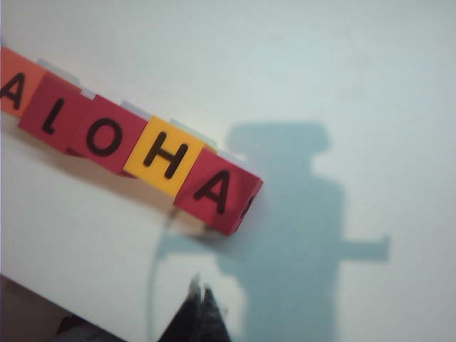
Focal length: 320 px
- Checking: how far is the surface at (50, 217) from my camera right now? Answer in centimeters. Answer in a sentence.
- In this image, the depth of the surface at (50, 217) is roughly 31.7 centimeters.
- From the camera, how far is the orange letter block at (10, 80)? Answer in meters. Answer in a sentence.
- The estimated depth of the orange letter block at (10, 80) from the camera is 0.274 meters.
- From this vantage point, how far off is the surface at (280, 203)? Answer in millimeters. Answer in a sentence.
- The surface at (280, 203) appears at a camera distance of 288 millimeters.
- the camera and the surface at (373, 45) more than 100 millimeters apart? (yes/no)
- yes
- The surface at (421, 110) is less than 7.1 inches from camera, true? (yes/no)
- no
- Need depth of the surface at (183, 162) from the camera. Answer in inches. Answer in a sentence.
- From where the picture was taken, the surface at (183, 162) is about 9.8 inches away.
